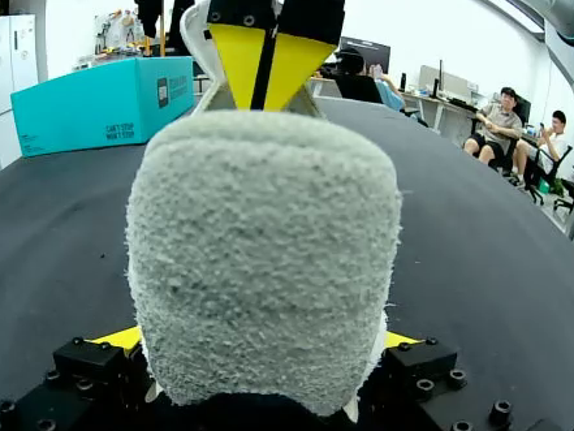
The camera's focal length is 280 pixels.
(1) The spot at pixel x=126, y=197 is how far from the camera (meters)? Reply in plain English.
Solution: The distance from the camera to the spot at pixel x=126, y=197 is 0.240m.
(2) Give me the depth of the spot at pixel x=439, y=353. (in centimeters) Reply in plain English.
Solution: From the viewpoint of this photo, the spot at pixel x=439, y=353 is 6.6cm away.
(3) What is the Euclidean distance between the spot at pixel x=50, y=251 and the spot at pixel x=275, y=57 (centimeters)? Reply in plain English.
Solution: The Euclidean distance from the spot at pixel x=50, y=251 to the spot at pixel x=275, y=57 measures 21.8cm.
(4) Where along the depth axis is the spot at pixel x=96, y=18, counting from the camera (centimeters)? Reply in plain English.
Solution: The depth of the spot at pixel x=96, y=18 is 211.4cm.
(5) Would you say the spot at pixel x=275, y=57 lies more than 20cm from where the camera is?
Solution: No
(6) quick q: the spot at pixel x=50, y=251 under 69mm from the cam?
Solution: No
